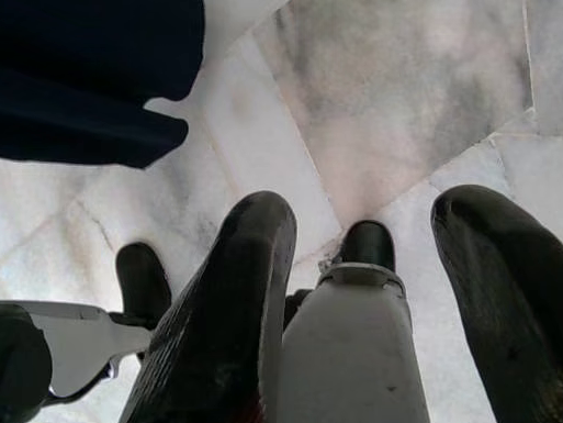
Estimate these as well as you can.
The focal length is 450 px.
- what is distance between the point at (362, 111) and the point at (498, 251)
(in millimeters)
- ~535mm.
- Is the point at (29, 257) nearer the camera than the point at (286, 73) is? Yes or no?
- No.
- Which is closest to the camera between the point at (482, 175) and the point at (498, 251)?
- The point at (498, 251).
